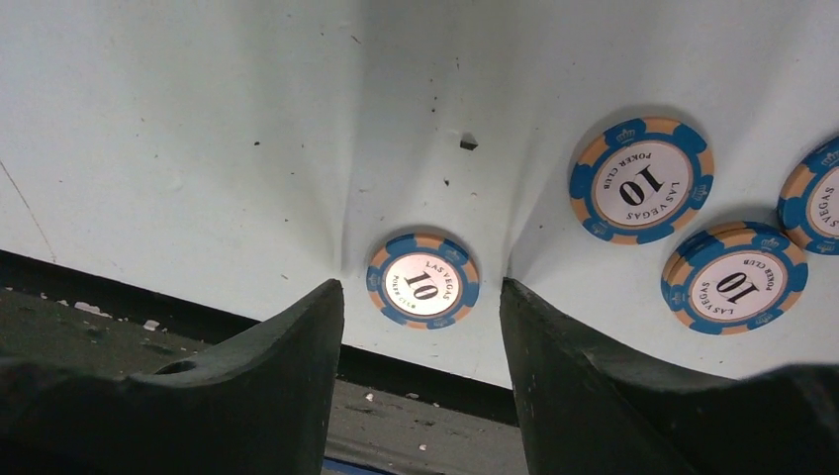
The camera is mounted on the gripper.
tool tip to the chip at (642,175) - 78 millimeters
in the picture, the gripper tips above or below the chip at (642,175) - below
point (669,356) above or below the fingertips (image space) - below
